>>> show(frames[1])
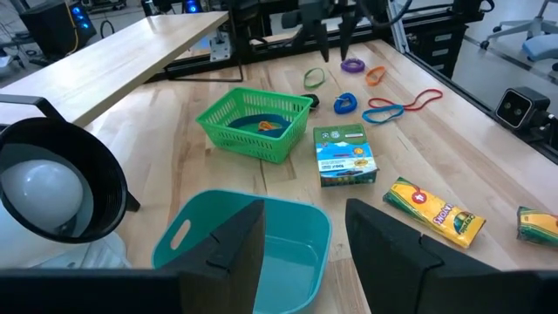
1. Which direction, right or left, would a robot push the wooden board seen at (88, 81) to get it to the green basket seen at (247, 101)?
right
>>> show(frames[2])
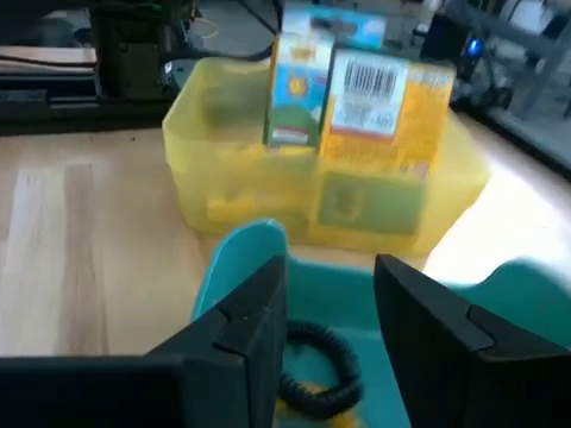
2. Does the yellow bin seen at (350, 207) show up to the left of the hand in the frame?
nope
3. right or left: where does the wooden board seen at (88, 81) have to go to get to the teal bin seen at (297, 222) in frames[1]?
right
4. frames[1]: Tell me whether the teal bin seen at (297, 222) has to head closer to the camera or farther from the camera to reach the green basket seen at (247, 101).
farther
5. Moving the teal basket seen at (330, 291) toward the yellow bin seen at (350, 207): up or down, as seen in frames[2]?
up
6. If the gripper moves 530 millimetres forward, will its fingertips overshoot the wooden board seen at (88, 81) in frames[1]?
yep
